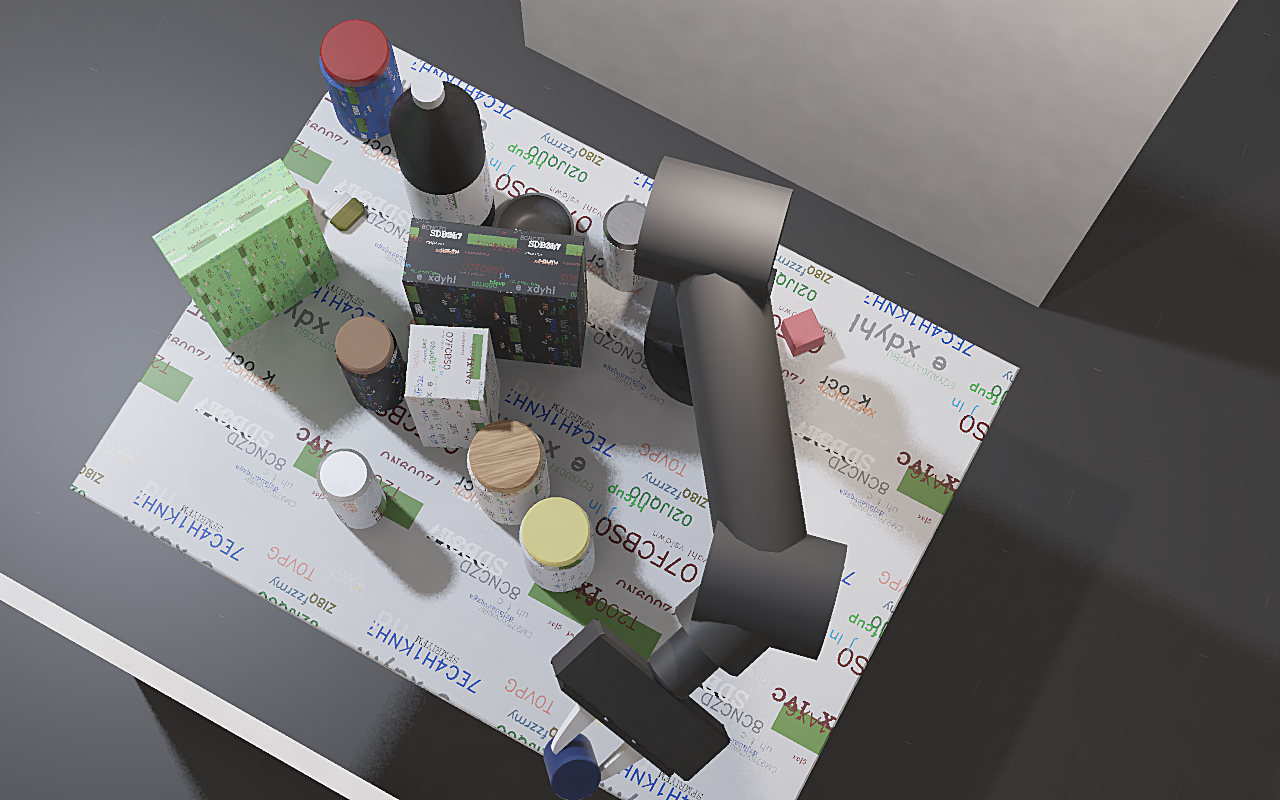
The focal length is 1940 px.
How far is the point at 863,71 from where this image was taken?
2.351m

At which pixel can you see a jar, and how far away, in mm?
(508,470), 1862 mm

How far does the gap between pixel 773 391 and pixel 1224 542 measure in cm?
128.9

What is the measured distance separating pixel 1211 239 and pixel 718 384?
1429 mm

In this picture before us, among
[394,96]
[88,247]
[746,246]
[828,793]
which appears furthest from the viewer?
[88,247]

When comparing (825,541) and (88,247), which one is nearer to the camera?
(825,541)

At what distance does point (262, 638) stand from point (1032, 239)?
1.138 m

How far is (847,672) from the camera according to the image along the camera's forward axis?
77.18 inches

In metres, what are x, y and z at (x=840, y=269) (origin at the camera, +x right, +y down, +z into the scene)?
(0.281, -0.183, 2.724)

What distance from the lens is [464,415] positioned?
6.213 feet

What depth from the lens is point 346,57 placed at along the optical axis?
6.507 feet

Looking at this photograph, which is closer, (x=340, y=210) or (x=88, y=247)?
(x=340, y=210)

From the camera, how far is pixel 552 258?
1.844 m

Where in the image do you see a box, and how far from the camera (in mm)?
(249, 252), 1882 mm

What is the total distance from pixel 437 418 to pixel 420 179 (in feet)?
0.769

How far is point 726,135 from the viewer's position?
8.962ft

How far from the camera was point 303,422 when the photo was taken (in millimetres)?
2026

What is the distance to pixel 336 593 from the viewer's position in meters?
1.977

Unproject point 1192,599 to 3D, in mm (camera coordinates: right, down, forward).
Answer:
(739, 267, 2601)
